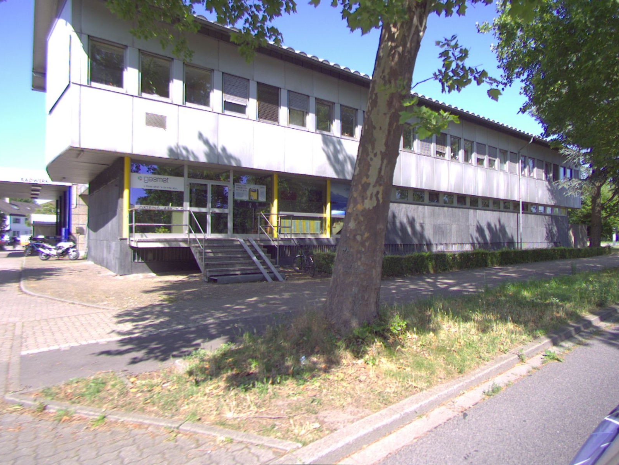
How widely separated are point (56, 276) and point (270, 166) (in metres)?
8.51

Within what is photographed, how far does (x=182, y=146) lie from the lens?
1364 cm

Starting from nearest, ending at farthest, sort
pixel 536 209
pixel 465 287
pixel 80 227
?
pixel 465 287
pixel 80 227
pixel 536 209

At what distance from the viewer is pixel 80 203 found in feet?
83.3

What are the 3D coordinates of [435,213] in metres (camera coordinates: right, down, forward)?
(7.58, -1.09, 23.18)

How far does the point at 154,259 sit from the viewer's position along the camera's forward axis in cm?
1358

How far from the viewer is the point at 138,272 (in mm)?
13142

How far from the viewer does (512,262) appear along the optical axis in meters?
18.4

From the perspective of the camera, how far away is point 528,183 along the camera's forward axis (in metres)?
29.4

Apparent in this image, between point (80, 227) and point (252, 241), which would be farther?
point (80, 227)

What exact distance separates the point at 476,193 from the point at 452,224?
290 cm

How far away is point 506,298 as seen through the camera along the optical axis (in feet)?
26.5

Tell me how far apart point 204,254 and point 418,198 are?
1437cm

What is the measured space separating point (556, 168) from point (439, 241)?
16.9 m

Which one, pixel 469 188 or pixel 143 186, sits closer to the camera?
pixel 143 186

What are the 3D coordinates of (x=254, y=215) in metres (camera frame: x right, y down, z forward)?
(-2.42, -0.70, 16.83)

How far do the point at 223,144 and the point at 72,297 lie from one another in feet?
24.9

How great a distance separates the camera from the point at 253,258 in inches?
508

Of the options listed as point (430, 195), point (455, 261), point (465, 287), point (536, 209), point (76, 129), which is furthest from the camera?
point (536, 209)

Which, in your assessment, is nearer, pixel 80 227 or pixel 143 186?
pixel 143 186

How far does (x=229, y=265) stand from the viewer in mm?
12409

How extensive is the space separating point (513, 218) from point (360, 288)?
75.7ft

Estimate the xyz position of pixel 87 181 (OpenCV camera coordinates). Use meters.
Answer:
(-11.08, -2.46, 19.14)
